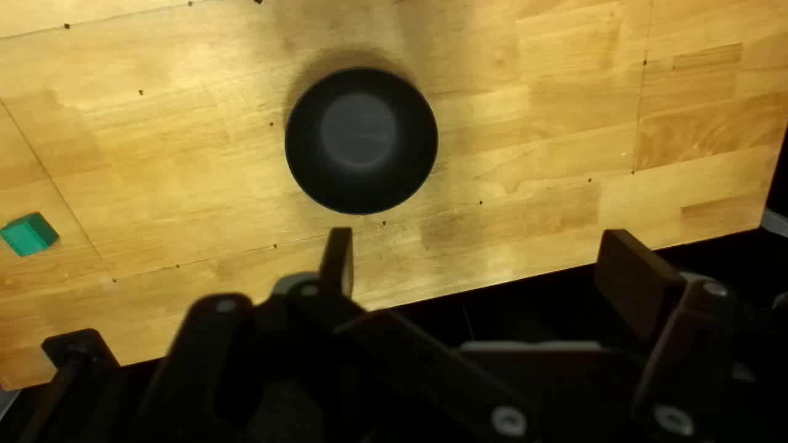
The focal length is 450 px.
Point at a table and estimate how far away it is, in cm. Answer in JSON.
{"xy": [554, 153], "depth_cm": 58.8}
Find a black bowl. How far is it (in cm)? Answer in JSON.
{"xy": [361, 142], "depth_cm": 53.8}
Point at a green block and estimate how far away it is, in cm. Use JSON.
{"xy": [29, 235], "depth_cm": 53.0}
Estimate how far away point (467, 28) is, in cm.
51.2
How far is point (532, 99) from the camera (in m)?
0.553
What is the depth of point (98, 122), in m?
0.505
